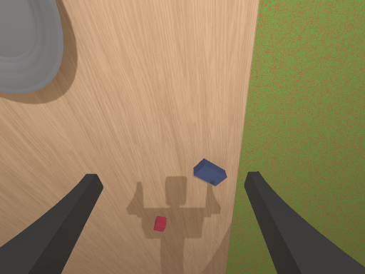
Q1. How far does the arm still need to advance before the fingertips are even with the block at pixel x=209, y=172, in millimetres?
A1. ~102 millimetres

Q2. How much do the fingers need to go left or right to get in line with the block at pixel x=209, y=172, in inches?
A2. right by 2.1 inches

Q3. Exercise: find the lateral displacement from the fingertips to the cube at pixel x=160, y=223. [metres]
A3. left by 0.047 metres

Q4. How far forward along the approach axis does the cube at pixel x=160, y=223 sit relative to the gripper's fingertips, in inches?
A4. ~3.9 inches

